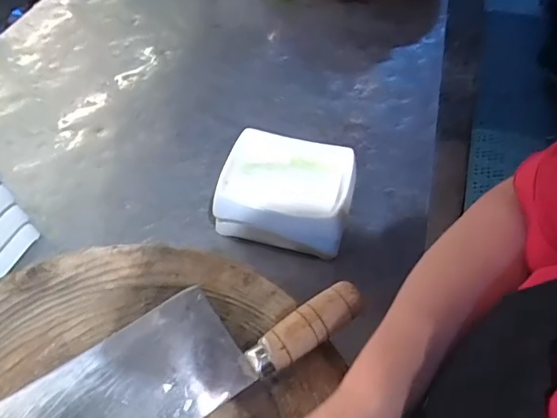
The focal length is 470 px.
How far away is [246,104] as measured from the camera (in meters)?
0.731

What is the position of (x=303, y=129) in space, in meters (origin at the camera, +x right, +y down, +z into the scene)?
(0.039, -0.122, 0.714)

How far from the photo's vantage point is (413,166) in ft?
2.138

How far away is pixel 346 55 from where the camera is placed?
789mm

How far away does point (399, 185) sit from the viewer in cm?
62.8

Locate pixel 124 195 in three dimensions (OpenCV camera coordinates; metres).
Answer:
(-0.205, -0.018, 0.623)

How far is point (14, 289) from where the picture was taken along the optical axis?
417 millimetres

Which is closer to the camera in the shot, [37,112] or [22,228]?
[22,228]

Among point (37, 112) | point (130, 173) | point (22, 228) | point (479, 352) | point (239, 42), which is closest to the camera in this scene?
point (479, 352)

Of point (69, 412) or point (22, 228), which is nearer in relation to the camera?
point (69, 412)

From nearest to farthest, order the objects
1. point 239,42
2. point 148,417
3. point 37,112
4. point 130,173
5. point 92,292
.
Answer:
point 148,417 < point 92,292 < point 130,173 < point 37,112 < point 239,42

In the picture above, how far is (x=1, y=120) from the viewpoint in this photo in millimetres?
719

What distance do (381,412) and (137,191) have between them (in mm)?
464

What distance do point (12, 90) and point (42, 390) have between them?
56.6 cm

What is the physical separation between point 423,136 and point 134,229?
42.8 centimetres

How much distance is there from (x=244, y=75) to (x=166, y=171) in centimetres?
23.6

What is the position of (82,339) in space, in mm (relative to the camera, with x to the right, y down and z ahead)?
(-164, 110, 393)

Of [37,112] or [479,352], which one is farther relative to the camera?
[37,112]

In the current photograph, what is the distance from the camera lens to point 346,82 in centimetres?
75.5

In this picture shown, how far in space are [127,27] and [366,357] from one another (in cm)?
76.8

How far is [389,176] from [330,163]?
0.372 feet

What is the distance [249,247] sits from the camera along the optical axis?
57.9 cm

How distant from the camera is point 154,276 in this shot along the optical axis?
428 mm
